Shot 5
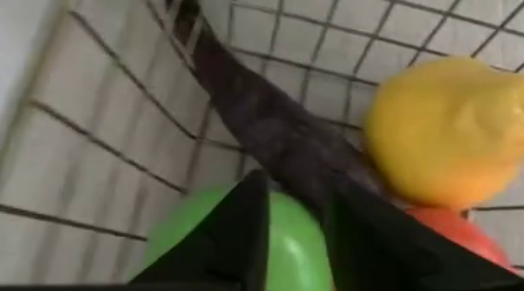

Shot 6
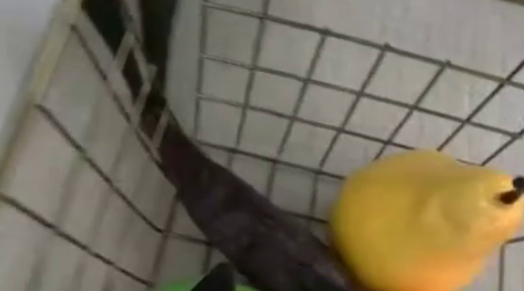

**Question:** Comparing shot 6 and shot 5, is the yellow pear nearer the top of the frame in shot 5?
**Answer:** yes

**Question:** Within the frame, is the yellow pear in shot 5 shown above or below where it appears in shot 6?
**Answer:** above

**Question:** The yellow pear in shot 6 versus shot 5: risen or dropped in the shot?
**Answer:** dropped

